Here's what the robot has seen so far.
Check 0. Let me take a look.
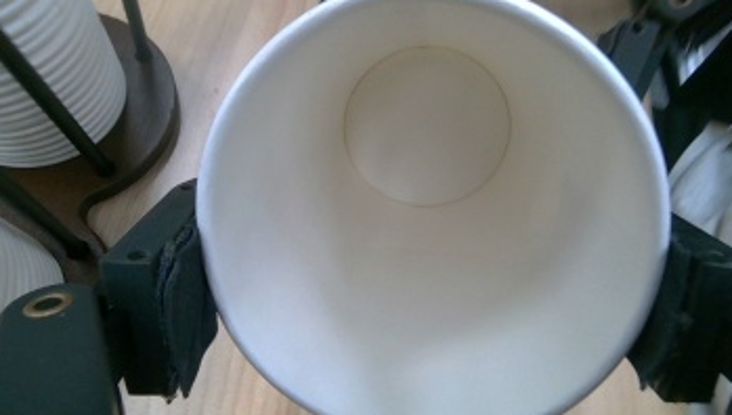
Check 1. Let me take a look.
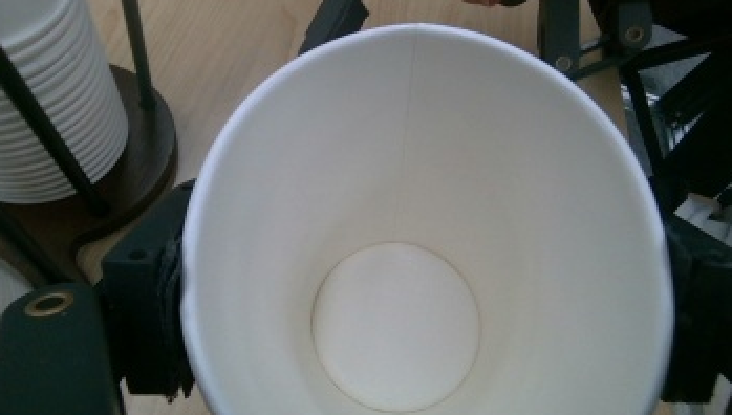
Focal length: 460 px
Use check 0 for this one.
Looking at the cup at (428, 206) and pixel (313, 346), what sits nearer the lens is pixel (313, 346).
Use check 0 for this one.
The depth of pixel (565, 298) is 83 millimeters.
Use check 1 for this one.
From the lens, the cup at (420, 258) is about 127 millimeters away.
